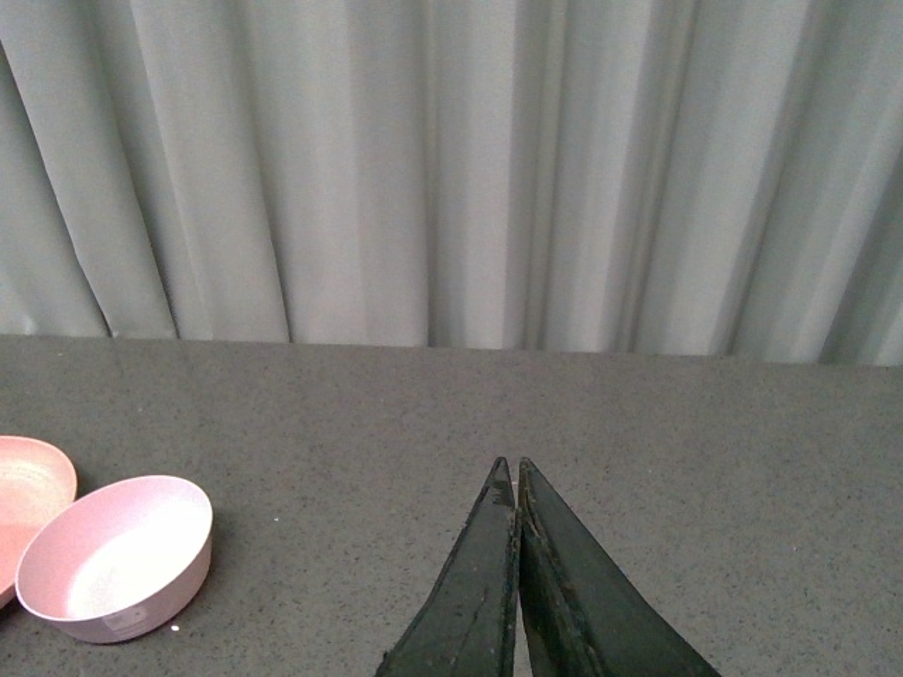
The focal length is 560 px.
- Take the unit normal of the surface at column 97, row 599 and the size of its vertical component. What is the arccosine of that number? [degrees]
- Roughly 9°
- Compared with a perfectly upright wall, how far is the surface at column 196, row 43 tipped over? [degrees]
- Roughly 6°
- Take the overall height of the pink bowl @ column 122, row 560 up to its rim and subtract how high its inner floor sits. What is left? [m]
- Roughly 0.044 metres
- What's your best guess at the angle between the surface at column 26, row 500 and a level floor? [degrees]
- Roughly 9°
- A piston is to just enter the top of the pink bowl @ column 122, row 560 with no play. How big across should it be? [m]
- Roughly 0.117 metres
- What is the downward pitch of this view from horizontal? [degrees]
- Roughly 30°
